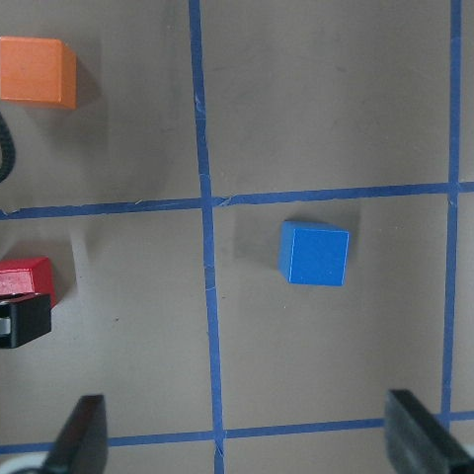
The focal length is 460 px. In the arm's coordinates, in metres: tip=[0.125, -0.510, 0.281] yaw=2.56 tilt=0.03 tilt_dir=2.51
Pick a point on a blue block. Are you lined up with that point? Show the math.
Blue block: pixel (312, 256)
Spot straight below the gripper: (214, 269)
Gap right in the picture ≈ 0.082 m
Gap up in the picture ≈ 0.019 m
Picture right, in the arm's axes = (cos(yaw), sin(yaw)) = (cos(2.56), sin(2.56)) = (-0.836, 0.549)
Picture up, in the arm's axes = (-sin(yaw), cos(yaw)) = (-0.549, -0.836)
Move = gap right × picture right + gap up × picture up = 0.082 × (-0.836, 0.549) + 0.019 × (-0.549, -0.836) = (-0.079, 0.029) m
Goal = tip + move = (0.125, -0.510) + (-0.079, 0.029) = (0.046, -0.481) m
Distance to move = √((-0.079)² + 0.029²) = 0.084 m
Lined up (within 0.02 m)? 0.084 ≥ 0.02, so no
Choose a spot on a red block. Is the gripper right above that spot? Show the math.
Red block: pixel (27, 276)
Spot straight below the gripper: (214, 269)
Gap right in the picture ≈ -0.160 m
Gap up in the picture ≈ 0.006 m
Picture right, in the arm's axes = (cos(yaw), sin(yaw)) = (cos(2.56), sin(2.56)) = (-0.836, 0.549)
Picture up, in the arm's axes = (-sin(yaw), cos(yaw)) = (-0.549, -0.836)
Move = gap right × picture right + gap up × picture up = -0.160 × (-0.836, 0.549) + 0.006 × (-0.549, -0.836) = (0.130, -0.093) m
Goal = tip + move = (0.125, -0.510) + (0.130, -0.093) = (0.255, -0.603) m
Distance to move = √(0.130² + (-0.093)²) = 0.160 m
Lined up (within 0.02 m)? 0.160 ≥ 0.02, so no
